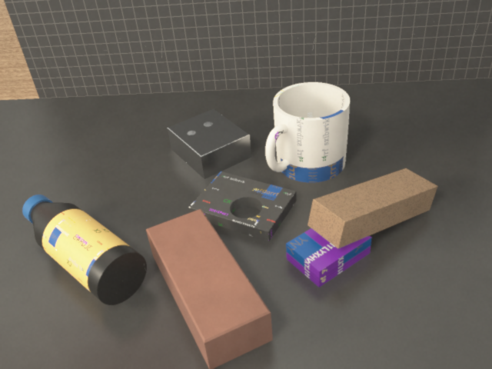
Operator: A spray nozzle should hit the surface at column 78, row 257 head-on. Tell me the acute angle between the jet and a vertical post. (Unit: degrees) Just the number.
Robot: 44
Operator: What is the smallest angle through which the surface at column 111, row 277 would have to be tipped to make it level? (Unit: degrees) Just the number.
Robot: 90
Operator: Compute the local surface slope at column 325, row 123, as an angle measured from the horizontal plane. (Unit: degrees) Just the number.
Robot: 90
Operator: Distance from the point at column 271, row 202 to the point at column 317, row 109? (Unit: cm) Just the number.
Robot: 14.2
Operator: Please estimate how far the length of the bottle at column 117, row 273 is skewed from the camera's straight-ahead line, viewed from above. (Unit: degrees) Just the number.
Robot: 43
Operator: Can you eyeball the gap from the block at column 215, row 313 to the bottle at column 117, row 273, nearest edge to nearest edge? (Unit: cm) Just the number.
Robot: 1.2
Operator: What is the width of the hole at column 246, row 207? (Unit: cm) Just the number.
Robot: 3.4
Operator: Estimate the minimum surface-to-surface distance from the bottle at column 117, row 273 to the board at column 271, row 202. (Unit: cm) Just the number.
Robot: 8.6
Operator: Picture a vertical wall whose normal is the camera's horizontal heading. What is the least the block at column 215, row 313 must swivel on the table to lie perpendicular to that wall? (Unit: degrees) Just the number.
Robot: 23
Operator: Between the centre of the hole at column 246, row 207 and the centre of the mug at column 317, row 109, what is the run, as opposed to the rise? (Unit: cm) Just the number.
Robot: 12.1
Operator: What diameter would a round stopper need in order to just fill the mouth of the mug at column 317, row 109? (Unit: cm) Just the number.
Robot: 7.5
